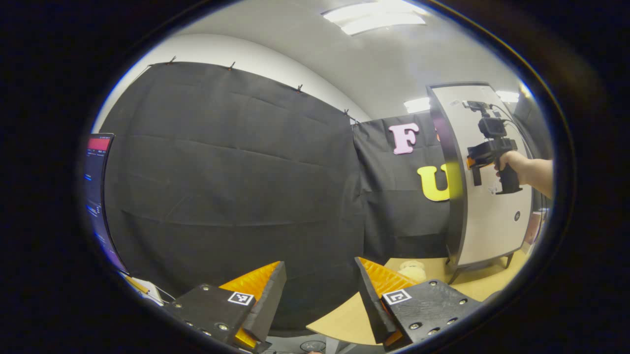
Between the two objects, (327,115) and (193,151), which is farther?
(327,115)

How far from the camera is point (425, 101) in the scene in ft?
7.319

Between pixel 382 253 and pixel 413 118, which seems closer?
pixel 382 253

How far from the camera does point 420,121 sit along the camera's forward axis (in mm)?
1191

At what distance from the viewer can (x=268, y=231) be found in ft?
2.311

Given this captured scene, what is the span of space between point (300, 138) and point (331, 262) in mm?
970

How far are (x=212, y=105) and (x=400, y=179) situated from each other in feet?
4.663

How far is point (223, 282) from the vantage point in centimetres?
47.0

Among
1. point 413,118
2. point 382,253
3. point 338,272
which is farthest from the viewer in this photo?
point 413,118

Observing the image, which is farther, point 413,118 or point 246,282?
point 413,118

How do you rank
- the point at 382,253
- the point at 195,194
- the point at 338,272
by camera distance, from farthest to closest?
the point at 382,253 > the point at 338,272 > the point at 195,194

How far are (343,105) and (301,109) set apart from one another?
1681 millimetres

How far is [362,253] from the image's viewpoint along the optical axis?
1122 millimetres

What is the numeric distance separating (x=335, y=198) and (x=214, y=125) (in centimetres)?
91.8

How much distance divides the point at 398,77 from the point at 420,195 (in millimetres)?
2381

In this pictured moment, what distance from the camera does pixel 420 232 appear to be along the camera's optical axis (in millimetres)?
949

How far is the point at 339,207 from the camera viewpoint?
111.3 centimetres

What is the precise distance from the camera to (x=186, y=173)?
47.9cm

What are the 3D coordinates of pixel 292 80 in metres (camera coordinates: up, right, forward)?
(1.383, -0.275, 1.567)

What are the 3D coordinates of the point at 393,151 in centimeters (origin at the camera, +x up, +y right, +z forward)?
(29.4, 72.1, 129.8)

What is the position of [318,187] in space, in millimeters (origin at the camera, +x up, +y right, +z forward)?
(-56, 21, 1005)

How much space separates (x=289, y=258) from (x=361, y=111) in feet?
10.714

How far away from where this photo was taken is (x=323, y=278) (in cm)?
85.2
